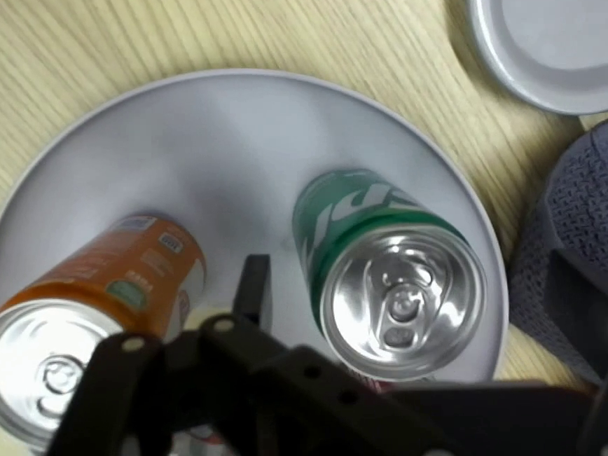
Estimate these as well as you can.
<question>Let me know the depth of the orange can @ (118, 263). In meters, please.</question>
<answer>roughly 0.187 m</answer>
<question>Estimate how far from the lens the green Sprite can @ (350, 198) is. In meters, please.</question>
<answer>roughly 0.189 m</answer>
<question>Which is further into the scene, the spot at pixel (41, 19) or the spot at pixel (403, 279)?</question>
<answer>the spot at pixel (41, 19)</answer>
<question>Which is nearest the camera out of the spot at pixel (541, 104) and the spot at pixel (436, 389)?</question>
<answer>the spot at pixel (436, 389)</answer>
